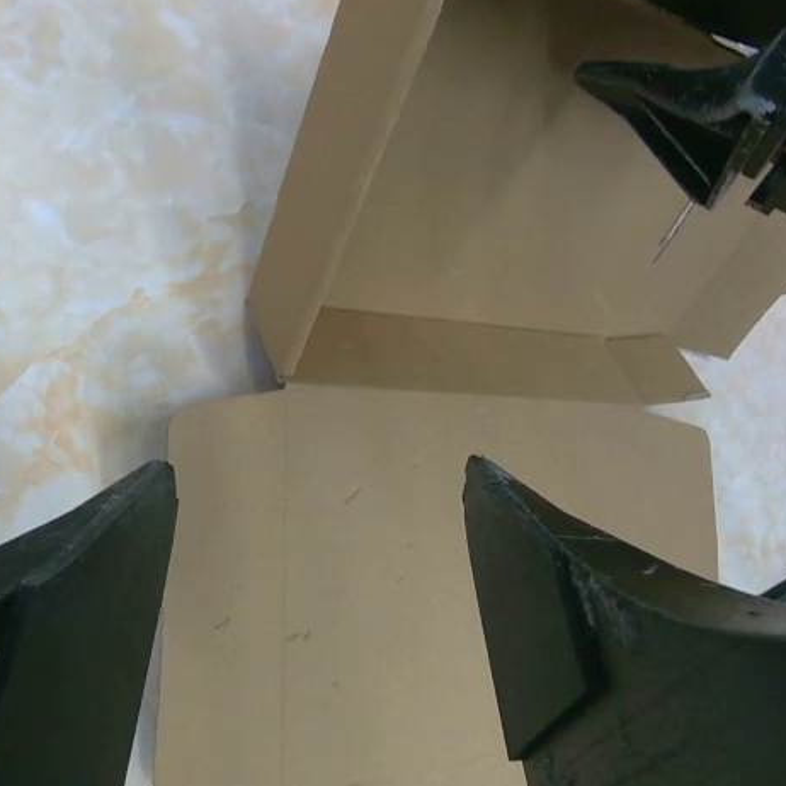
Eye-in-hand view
Query: Question for the scene: gripper goes 50 cm ahead in its facing direction — is the cardboard @ 461,295 still beyond it?
Result: Nope
Query: Is the cardboard @ 461,295 located on the left relative to the gripper in this image?
Result: Nope
